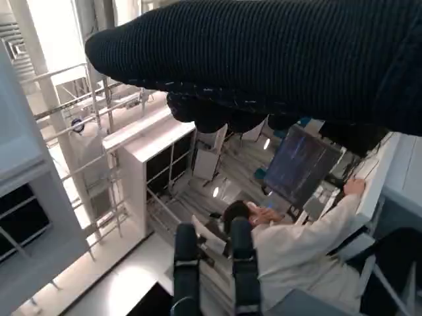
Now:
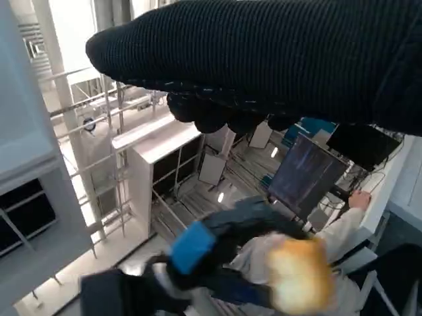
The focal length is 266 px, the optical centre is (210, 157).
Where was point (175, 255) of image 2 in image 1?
moved
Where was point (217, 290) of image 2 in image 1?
moved
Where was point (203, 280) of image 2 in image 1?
moved
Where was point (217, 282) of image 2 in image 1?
moved
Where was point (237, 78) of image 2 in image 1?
on the gripper
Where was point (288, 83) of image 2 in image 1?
on the gripper
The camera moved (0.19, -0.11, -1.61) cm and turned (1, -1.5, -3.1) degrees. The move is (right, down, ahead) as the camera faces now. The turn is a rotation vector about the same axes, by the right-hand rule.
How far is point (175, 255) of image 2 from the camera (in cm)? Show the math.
Match in image 1: it moved, so can't triangulate
Depth: about 23.7 cm
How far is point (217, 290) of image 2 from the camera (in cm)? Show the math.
Match in image 1: it moved, so can't triangulate
Depth: about 25.1 cm
